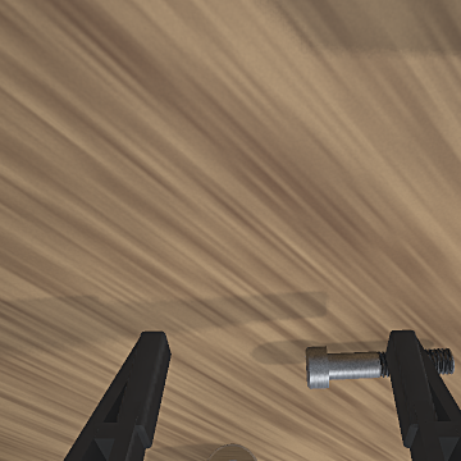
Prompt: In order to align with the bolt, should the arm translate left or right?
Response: Right

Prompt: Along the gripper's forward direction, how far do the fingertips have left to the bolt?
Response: About 0.6 centimeters

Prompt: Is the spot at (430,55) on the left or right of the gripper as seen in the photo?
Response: Right

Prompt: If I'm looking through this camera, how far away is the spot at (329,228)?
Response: About 11.6 centimeters

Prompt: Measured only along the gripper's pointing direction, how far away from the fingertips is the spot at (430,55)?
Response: About 1.6 centimeters

